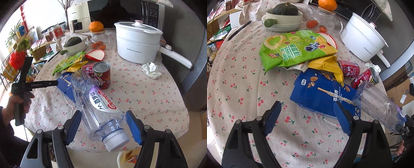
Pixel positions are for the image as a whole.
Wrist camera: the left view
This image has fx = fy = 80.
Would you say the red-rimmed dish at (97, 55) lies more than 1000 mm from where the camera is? No.
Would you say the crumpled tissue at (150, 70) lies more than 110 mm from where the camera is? Yes.
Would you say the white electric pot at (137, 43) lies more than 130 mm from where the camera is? Yes.
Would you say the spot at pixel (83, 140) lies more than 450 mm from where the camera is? No.
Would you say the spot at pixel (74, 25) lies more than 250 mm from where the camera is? Yes.
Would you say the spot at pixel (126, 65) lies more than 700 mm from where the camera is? No.
